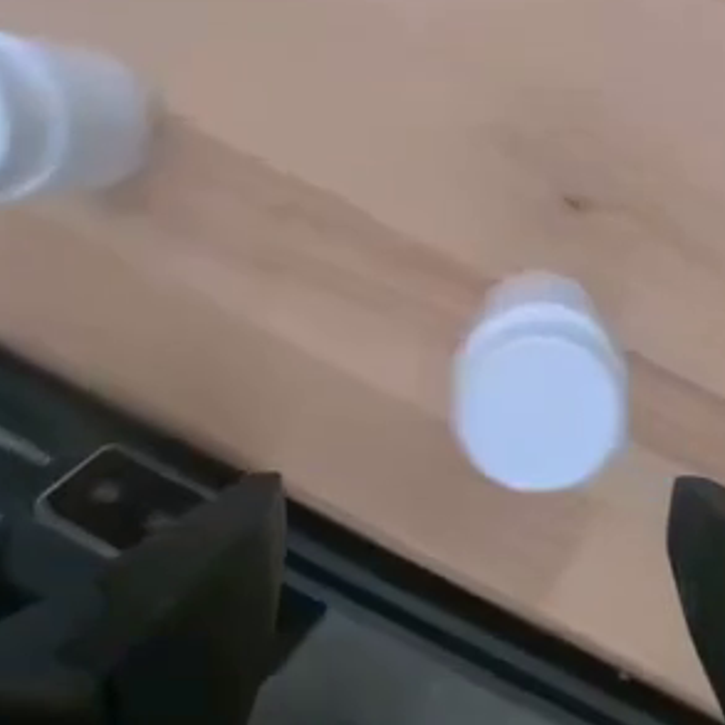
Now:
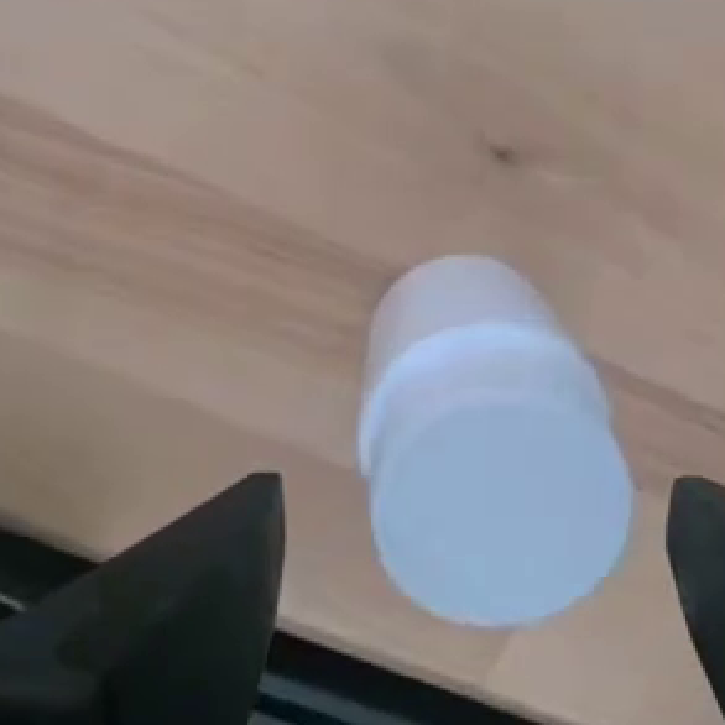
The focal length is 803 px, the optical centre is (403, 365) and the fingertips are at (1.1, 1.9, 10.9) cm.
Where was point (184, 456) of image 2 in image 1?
[326, 402]
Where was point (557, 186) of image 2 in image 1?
[617, 228]
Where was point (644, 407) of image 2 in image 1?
[668, 391]
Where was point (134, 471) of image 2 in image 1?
[290, 413]
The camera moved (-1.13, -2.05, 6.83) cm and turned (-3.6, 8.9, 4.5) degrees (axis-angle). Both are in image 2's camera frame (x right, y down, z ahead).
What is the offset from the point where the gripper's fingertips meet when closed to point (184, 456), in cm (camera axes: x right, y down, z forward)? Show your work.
In image 1: (326, 402)
Lens distortion: small
Corrected for the turn = (326, 402) rotated by (3.6, -8.9, -4.5) degrees = (199, 363)
Parallax in y = 363 - 456 = -93 px
Pixels from centre = 363 - 365 = -2 px
Depth = (focal length · move down - pixels from centre · move ahead) / parallax = (803 · (-2.05) - (-2) · 6.83) / (-93) = (-1646.15 - (-13.66)) / (-93) = -1632.49 / (-93) = 17.6 cm
Right of the camera = (x - centre x) · depth / focal length = (184 - 403) · 17.6 / 803 = -4.8 cm
Down from the camera = (y - centre y) · depth / focal length = (456 - 365) · 17.6 / 803 = 2.0 cm
Offset = (right, down, depth) - fingertips = (-4.8, 2.0, 17.6) - (1.1, 1.9, 10.9) = (-5.9, 0.1, 6.7) cm
Between the fingers? no
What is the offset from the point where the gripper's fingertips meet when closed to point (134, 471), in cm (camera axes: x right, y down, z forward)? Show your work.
In image 1: (290, 413)
Lens distortion: small
Corrected for the turn = (290, 413) rotated by (3.6, -8.9, -4.5) degrees = (162, 377)
Parallax in y = 377 - 471 = -94 px
Pixels from centre = 377 - 365 = 12 px
Depth = (focal length · move down - pixels from centre · move ahead) / parallax = (803 · (-2.05) - 12 · 6.83) / (-94) = (-1646.15 - 81.96) / (-94) = -1728.11 / (-94) = 18.4 cm
Right of the camera = (x - centre x) · depth / focal length = (134 - 403) · 18.4 / 803 = -6.2 cm
Down from the camera = (y - centre y) · depth / focal length = (471 - 365) · 18.4 / 803 = 2.4 cm
Offset = (right, down, depth) - fingertips = (-6.2, 2.4, 18.4) - (1.1, 1.9, 10.9) = (-7.3, 0.5, 7.5) cm
Between the fingers? no
